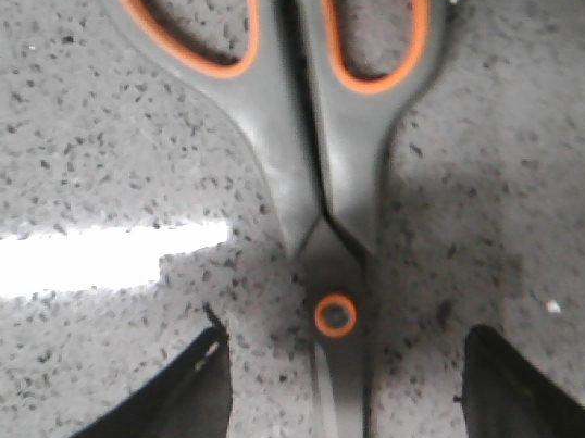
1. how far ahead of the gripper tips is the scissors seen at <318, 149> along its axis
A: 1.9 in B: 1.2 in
B
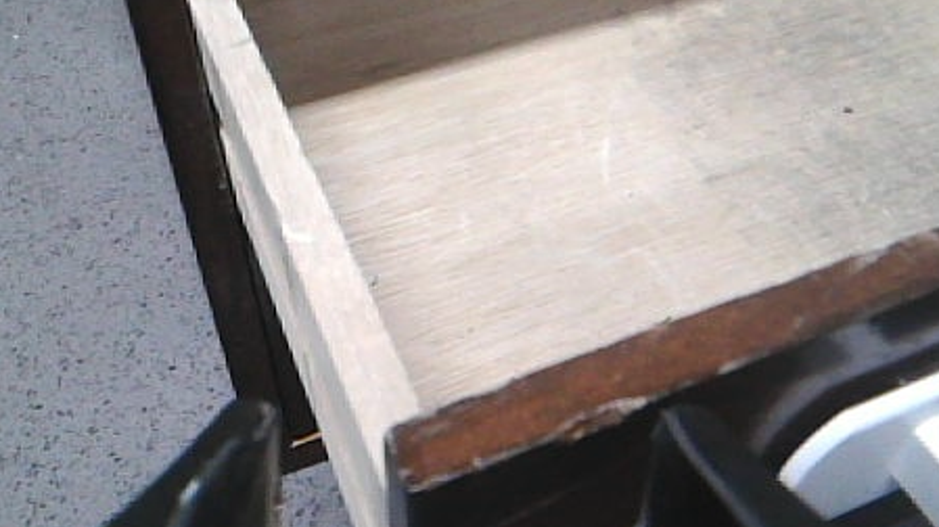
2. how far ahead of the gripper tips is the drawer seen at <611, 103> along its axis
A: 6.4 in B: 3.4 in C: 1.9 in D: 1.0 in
A
